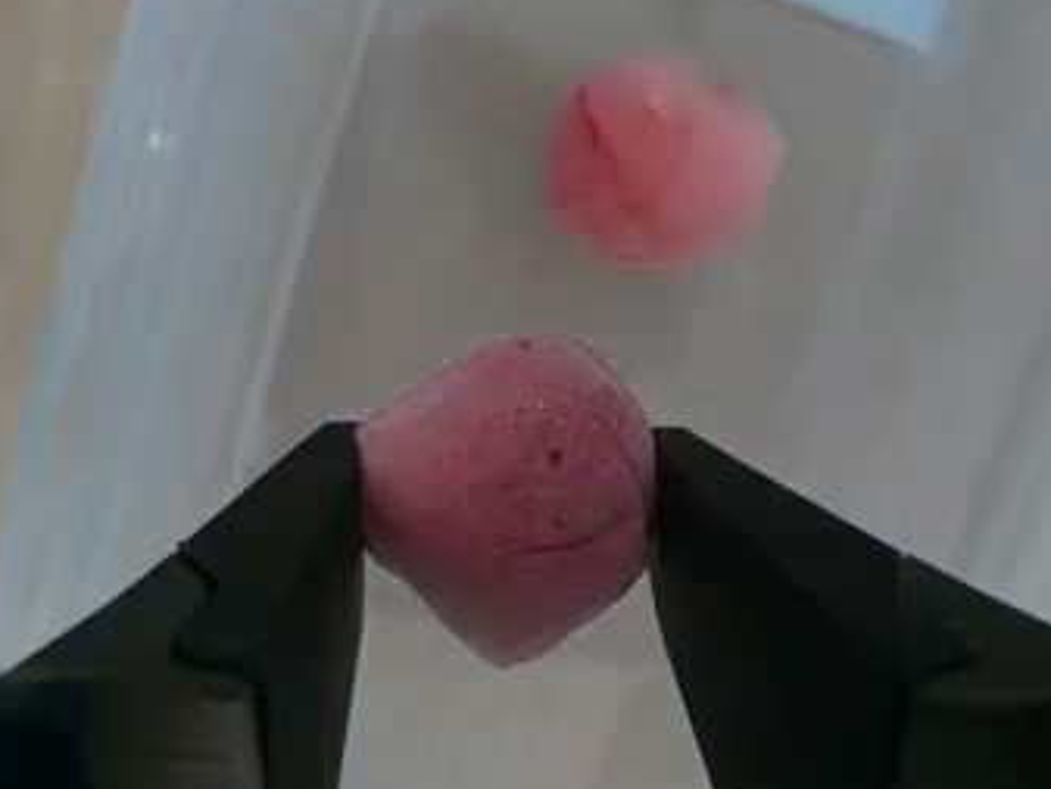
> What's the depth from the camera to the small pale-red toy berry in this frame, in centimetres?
9 cm
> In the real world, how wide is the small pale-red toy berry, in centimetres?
3 cm
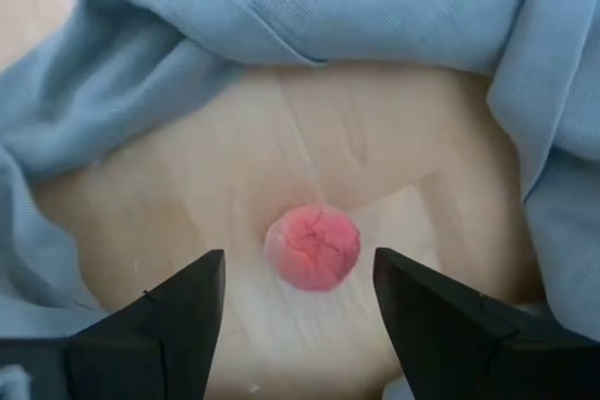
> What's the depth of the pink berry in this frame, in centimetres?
11 cm
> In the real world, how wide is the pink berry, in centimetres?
3 cm
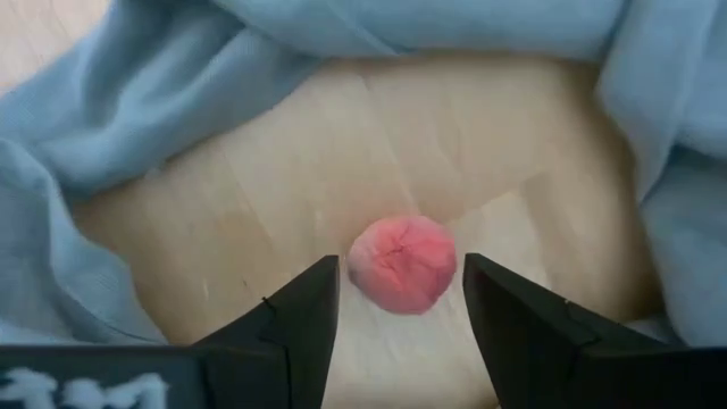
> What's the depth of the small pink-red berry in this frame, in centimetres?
10 cm
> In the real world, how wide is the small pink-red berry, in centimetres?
3 cm
